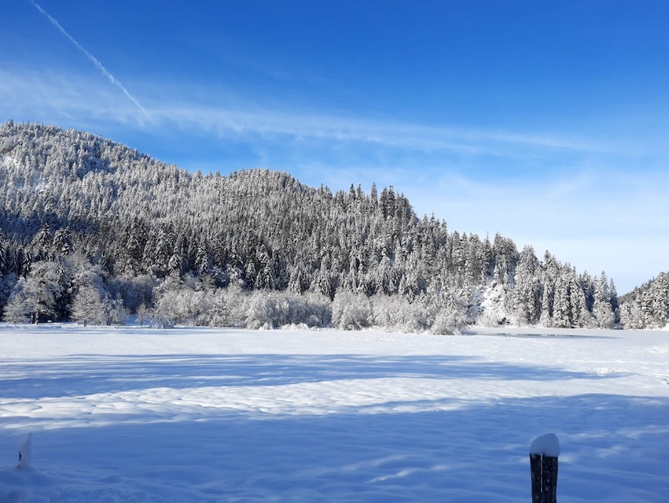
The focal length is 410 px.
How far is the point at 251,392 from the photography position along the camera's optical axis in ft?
38.7

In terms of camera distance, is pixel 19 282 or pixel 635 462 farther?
pixel 19 282

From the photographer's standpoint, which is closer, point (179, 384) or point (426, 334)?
point (179, 384)

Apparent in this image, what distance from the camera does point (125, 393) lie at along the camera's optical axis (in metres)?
10.9

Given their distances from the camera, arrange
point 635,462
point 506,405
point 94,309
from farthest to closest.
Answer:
point 94,309 → point 506,405 → point 635,462

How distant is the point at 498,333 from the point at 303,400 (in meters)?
60.2

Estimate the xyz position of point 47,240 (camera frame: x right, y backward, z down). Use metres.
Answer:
(-48.66, -70.45, -1.83)

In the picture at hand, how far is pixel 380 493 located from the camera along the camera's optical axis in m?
4.92

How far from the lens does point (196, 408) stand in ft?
31.2

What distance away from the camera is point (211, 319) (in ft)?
216

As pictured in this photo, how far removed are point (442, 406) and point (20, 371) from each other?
46.2 ft

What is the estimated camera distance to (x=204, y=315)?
65.9 m

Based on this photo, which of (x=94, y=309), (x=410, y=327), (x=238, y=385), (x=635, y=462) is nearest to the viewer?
(x=635, y=462)

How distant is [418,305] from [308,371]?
49918 millimetres

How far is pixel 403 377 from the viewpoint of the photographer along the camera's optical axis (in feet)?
50.6

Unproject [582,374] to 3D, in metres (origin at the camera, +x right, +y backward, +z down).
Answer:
(10.74, -17.82, 5.33)

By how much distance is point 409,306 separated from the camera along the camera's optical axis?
64662 millimetres

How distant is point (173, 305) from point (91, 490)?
6479 cm

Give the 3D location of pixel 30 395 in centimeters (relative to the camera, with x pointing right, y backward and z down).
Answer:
(-751, -1031, 356)

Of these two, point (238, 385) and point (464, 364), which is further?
point (464, 364)

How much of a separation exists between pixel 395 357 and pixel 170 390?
47.2ft

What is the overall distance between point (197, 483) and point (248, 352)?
65.8 ft

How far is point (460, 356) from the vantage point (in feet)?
82.1
